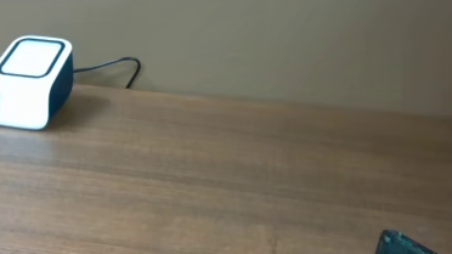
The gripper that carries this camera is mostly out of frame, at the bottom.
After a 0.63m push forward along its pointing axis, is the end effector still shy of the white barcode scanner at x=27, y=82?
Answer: No
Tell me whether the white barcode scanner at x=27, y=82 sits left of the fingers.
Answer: Yes
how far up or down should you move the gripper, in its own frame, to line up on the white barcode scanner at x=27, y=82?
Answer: Down by 0.110m
